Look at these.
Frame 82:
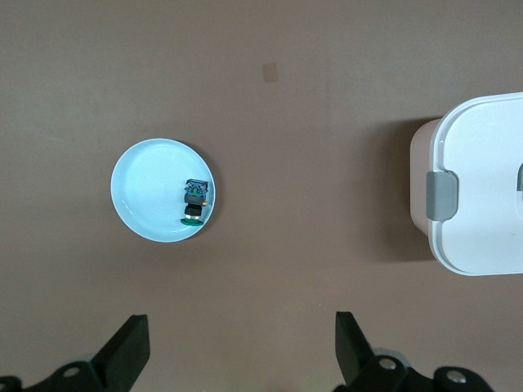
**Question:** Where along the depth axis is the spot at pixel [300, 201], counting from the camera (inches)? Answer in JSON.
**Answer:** {"result_in": 22.4}

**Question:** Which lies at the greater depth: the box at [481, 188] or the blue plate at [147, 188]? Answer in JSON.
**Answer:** {"result": "blue plate"}

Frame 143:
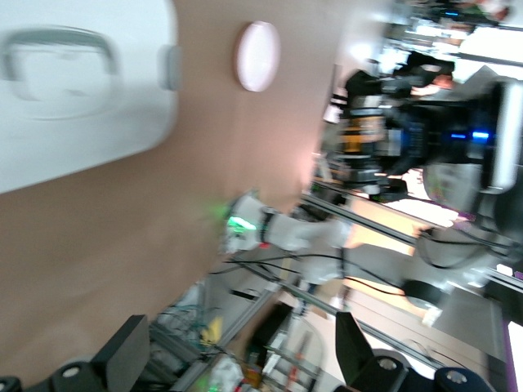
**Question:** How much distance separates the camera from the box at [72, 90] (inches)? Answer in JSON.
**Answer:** {"result_in": 14.5}

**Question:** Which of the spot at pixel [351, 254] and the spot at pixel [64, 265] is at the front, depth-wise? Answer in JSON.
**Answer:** {"result": "spot at pixel [64, 265]"}

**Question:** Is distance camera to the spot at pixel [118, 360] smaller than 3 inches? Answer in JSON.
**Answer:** {"result": false}

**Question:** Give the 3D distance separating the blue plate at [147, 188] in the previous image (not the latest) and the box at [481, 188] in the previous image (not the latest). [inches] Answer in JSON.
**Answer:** {"result_in": 20.4}

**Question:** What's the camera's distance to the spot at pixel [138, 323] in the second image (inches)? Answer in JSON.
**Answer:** {"result_in": 5.4}

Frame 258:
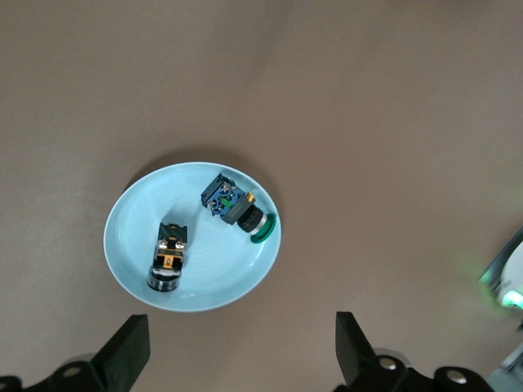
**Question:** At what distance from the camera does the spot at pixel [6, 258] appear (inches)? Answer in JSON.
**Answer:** {"result_in": 12.5}

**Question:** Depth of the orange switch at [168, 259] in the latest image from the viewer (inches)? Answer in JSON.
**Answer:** {"result_in": 12.7}

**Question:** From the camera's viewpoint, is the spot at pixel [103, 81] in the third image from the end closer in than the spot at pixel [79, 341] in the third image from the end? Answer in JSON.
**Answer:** {"result": true}

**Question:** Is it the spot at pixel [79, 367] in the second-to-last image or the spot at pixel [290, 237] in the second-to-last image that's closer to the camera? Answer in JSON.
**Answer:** {"result": "spot at pixel [79, 367] in the second-to-last image"}

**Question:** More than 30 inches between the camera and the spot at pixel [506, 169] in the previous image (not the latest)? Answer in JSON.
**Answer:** {"result": false}

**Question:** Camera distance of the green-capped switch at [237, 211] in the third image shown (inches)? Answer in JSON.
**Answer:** {"result_in": 12.5}

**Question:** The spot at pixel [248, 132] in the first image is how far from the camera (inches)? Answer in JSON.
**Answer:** {"result_in": 21.6}

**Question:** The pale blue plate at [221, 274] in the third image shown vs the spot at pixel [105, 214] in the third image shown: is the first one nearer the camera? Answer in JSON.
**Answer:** {"result": false}

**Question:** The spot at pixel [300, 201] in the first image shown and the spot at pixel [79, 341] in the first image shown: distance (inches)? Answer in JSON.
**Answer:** {"result_in": 21.0}

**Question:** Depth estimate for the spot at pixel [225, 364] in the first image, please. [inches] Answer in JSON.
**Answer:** {"result_in": 25.2}

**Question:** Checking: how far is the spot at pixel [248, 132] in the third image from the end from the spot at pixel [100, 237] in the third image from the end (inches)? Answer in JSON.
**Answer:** {"result_in": 13.6}

